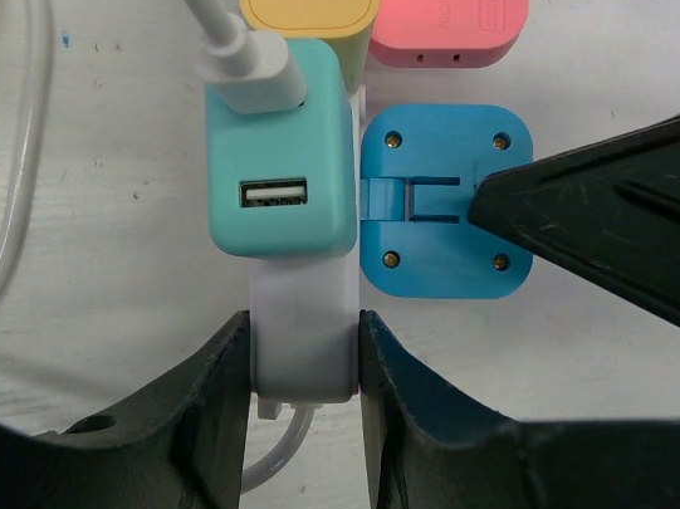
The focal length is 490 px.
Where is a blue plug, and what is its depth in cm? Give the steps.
Position in the image: (444, 199)
Edge pixels: (446, 104), (446, 298)
Size in the image = 298 - 104 = 194 px
Actual size ≈ 6.3 cm
Depth = focal length × actual size / size in the image = 490 × 6.3 / 194 = 15.9 cm
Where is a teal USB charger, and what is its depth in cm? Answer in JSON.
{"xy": [278, 174], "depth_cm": 10.3}
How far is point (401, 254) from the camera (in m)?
0.158
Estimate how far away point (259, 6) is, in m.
0.119
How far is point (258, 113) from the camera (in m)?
0.103
